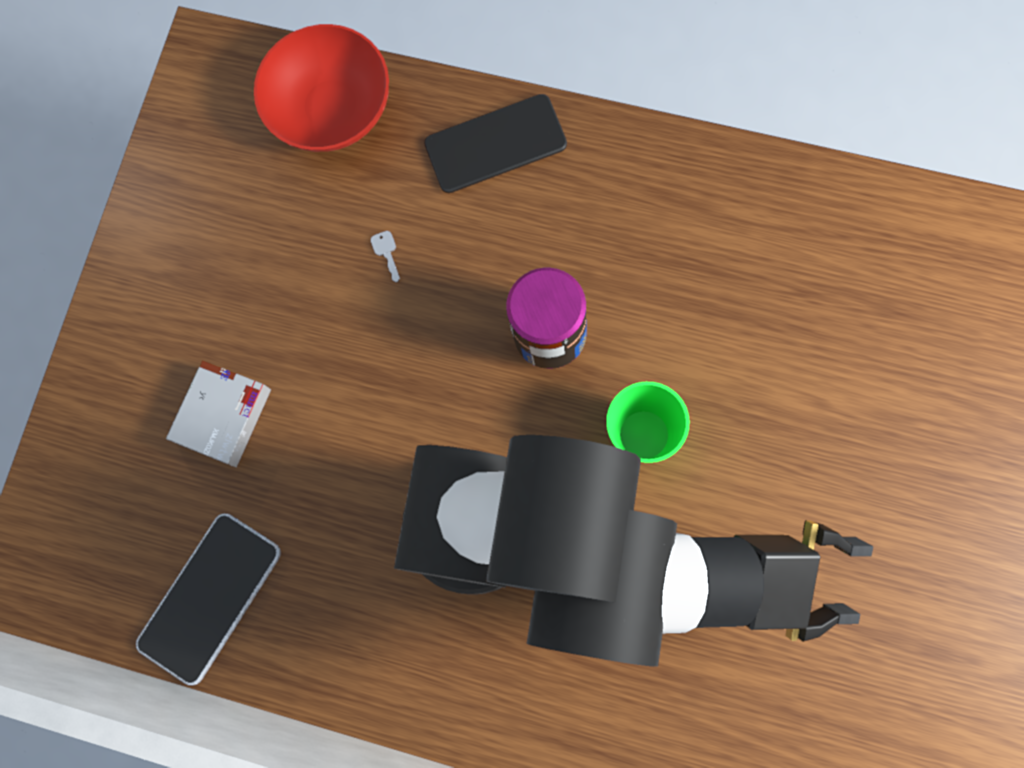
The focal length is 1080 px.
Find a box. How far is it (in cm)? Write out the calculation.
Location: (219, 413)
Edges: (201, 452), (236, 374)
Size in pixels = √((236 - 201)² + (452 - 374)²) = 85 px
True size ≈ 8.5 cm
Distance = focal length × true size / size in pixels = 1080 × 8.5 / 85 = 108.0 cm
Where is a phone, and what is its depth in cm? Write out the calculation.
Location: (495, 143)
Edges: (433, 166), (557, 120)
Size in pixels = √((557 - 433)² + (166 - 120)²) = 132 px
True size ≈ 14.0 cm
Distance = focal length × true size / size in pixels = 1080 × 14.0 / 132 = 114.5 cm
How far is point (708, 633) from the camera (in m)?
1.035
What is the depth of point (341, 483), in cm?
109.0
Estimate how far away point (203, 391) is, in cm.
109.2
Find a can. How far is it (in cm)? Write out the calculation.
Location: (547, 317)
Edges: (508, 318), (585, 318)
Size in pixels = 585 - 508 = 77 px
True size ≈ 7.1 cm
Distance = focal length × true size / size in pixels = 1080 × 7.1 / 77 = 99.6 cm
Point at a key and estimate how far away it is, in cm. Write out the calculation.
Location: (385, 250)
Edges: (380, 233), (396, 281)
Size in pixels = √((396 - 380)² + (281 - 233)²) = 51 px
True size ≈ 5.5 cm
Distance = focal length × true size / size in pixels = 1080 × 5.5 / 51 = 116.5 cm
